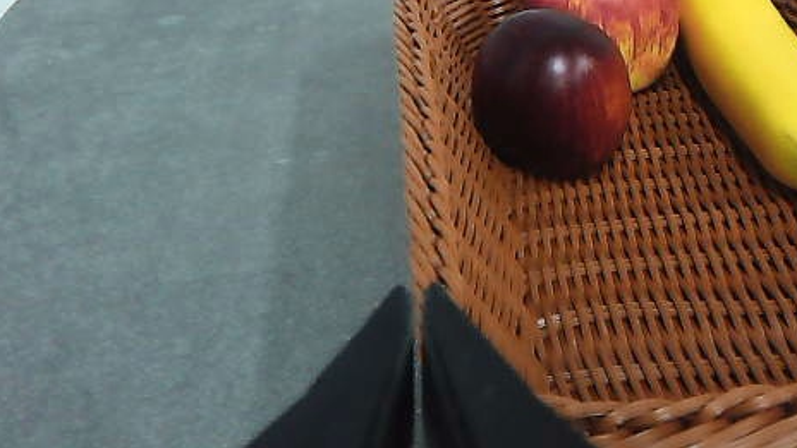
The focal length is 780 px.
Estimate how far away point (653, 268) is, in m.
0.276
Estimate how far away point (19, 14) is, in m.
0.575
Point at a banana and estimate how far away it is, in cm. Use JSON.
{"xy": [785, 103], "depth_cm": 28.7}
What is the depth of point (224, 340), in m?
0.278
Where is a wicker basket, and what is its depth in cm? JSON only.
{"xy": [720, 321], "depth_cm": 25.2}
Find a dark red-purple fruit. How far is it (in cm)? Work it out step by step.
Location: (552, 81)
Opposite edges: (552, 9), (552, 177)
Size in the image = 177 − 9 = 168 px
Real size ≈ 6.8 cm
Depth = focal length × real size ÷ size in the image = 780 × 6.8 ÷ 168 = 31.6 cm
